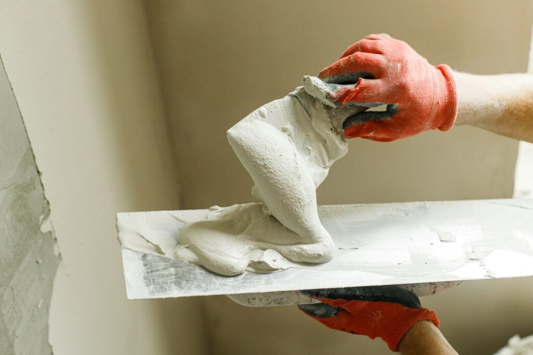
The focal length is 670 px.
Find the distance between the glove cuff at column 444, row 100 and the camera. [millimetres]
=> 806 millimetres.
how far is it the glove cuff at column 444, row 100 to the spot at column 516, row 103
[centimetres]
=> 16.0 centimetres.
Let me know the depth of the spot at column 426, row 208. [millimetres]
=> 923 millimetres.
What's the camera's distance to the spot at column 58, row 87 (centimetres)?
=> 78.2 centimetres.
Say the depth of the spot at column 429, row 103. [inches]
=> 31.3 inches.
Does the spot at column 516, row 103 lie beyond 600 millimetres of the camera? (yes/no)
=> Yes.
